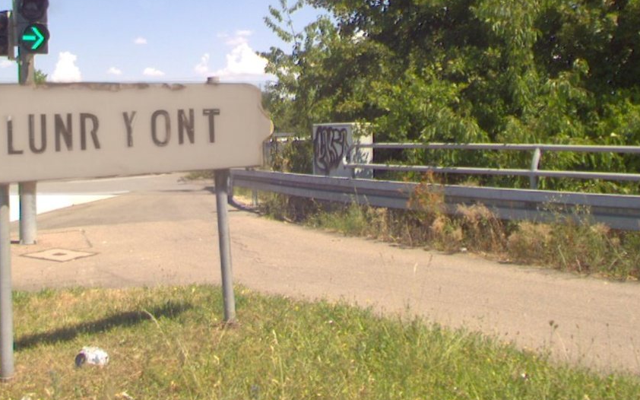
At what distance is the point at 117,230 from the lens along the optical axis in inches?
401

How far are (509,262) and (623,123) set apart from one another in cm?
240

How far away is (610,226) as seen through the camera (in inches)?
284

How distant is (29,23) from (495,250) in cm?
596

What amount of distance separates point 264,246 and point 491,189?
2.53 metres

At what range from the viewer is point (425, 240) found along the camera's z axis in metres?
8.54

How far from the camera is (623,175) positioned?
349 inches

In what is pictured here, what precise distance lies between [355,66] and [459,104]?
2313 millimetres

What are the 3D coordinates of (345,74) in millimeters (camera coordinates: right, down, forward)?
(371, -1861, 11470)

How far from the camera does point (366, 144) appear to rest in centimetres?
1029

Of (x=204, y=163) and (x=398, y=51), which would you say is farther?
(x=398, y=51)

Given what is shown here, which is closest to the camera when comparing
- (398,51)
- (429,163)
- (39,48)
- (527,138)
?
(527,138)

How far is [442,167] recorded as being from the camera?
30.2 ft

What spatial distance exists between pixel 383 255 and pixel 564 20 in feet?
15.5

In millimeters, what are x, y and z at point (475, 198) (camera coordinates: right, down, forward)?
(1606, -26, 8201)

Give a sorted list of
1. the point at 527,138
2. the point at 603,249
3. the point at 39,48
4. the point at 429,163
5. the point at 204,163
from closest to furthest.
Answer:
the point at 204,163 < the point at 603,249 < the point at 527,138 < the point at 39,48 < the point at 429,163

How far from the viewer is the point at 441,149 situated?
28.7 ft

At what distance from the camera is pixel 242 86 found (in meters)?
18.9

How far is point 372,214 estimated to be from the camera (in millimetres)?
9084

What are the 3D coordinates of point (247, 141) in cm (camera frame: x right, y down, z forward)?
(-50, -38, 502)

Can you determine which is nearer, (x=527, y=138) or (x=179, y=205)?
(x=527, y=138)

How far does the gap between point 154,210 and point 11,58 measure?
4697mm

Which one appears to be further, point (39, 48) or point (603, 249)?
point (39, 48)
